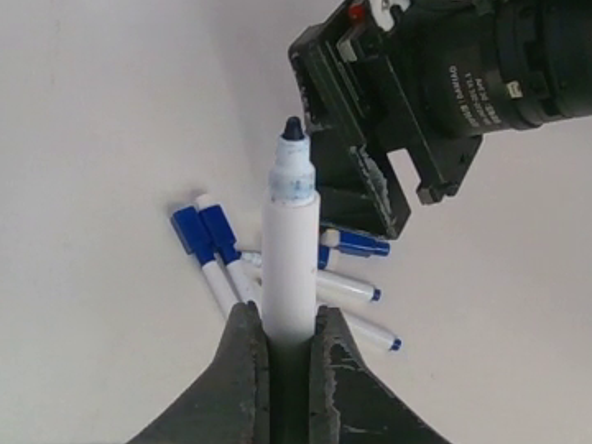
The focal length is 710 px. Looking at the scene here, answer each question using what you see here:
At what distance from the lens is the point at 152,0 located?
45.1 centimetres

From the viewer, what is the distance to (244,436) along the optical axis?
81 millimetres

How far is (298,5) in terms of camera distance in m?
0.48

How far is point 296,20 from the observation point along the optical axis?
0.48m

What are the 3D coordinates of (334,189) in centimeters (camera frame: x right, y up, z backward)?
(1.8, 1.5, -33.7)

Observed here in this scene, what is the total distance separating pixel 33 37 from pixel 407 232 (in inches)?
9.86

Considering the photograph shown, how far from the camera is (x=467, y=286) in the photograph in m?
0.43

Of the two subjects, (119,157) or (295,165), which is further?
(119,157)

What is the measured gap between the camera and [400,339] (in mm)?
405

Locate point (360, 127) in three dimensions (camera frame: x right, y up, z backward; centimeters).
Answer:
(2.8, 4.0, -30.0)

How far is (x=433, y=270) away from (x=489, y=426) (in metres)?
0.10

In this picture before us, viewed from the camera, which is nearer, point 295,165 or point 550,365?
point 295,165

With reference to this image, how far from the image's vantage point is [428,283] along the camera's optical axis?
1.397 ft

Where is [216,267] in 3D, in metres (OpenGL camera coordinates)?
(-0.043, -0.024, -0.380)

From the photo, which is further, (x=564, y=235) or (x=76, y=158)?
(x=564, y=235)

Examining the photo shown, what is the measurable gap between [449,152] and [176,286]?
160mm

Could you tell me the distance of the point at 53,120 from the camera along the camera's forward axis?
0.40m

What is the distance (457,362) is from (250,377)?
0.33 m

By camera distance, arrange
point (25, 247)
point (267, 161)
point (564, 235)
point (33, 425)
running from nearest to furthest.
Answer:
1. point (33, 425)
2. point (25, 247)
3. point (267, 161)
4. point (564, 235)

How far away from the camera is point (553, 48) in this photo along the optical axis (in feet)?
0.85

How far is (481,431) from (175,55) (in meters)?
0.29

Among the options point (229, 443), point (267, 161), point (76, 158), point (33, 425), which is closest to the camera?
point (229, 443)

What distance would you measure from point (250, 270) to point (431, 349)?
0.379 feet
